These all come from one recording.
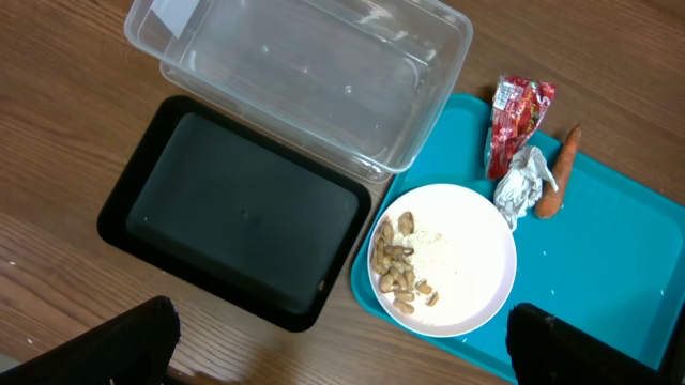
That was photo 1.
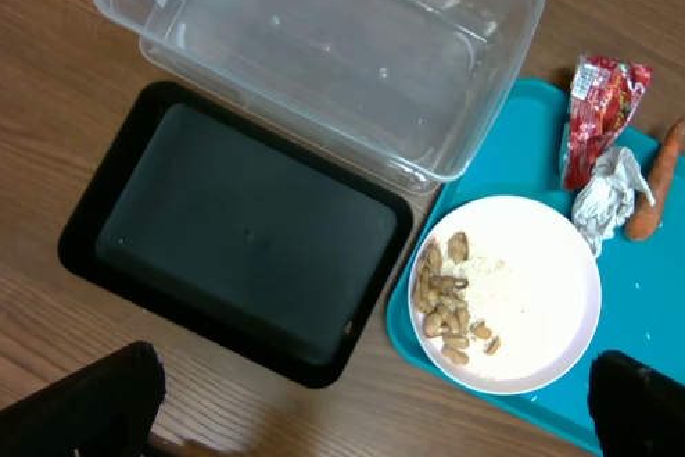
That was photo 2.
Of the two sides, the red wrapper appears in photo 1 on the right.
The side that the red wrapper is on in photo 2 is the right.
